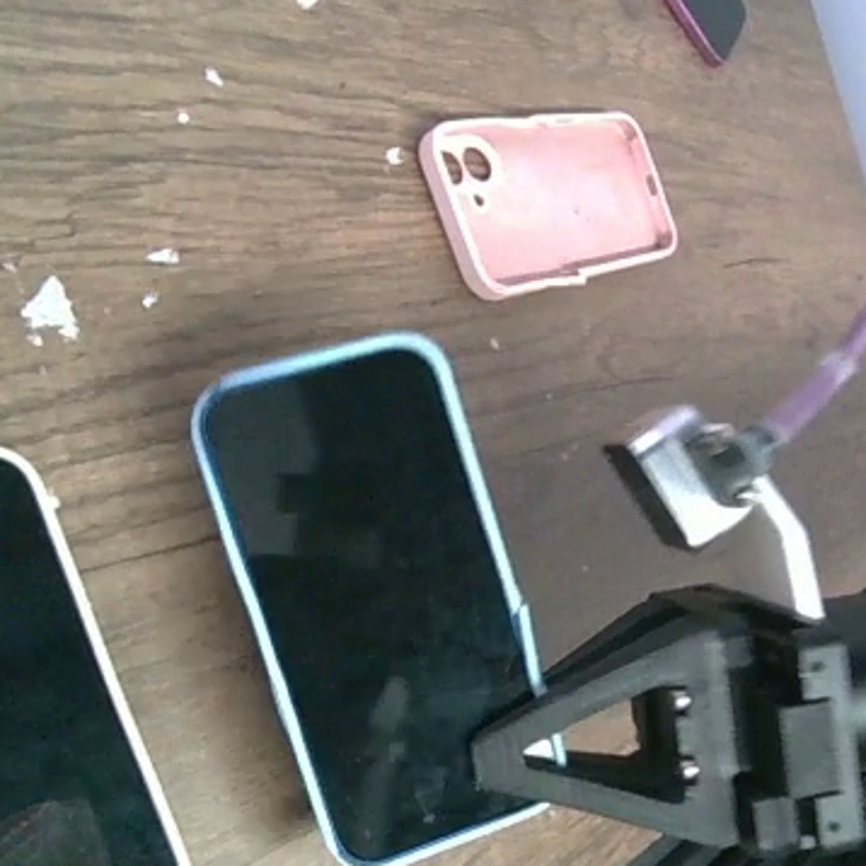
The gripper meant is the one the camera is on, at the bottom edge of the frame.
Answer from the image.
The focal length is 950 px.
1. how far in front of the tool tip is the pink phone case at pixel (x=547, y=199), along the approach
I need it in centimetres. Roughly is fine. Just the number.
39
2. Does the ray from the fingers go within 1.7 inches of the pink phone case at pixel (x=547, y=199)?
yes
